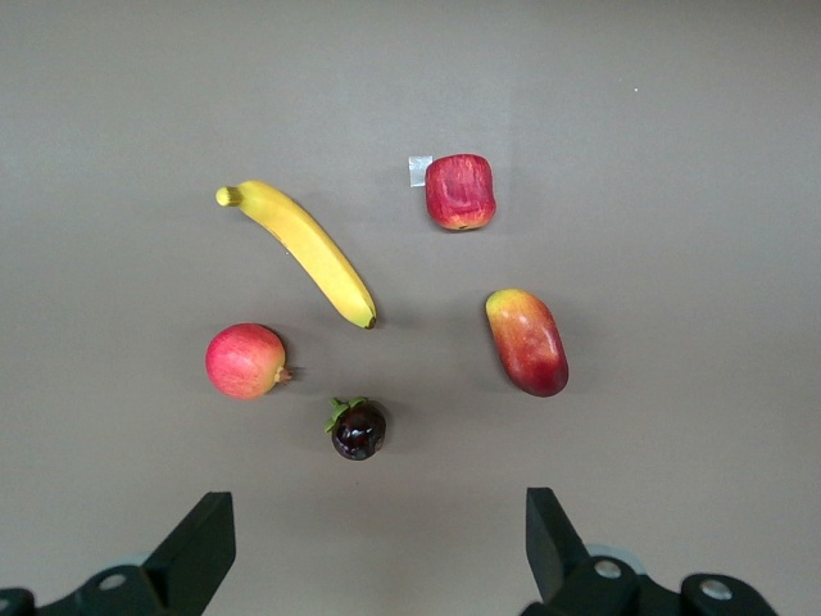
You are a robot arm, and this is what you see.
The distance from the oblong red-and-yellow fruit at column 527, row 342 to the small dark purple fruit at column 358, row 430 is 19.6 cm.
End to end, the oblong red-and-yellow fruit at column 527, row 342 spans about 11.5 cm.
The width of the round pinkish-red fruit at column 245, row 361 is 8.1 cm.
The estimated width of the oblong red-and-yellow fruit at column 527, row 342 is 6.4 cm.
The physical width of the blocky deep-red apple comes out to 6.4 cm.
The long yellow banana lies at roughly 49.9 cm from the camera.
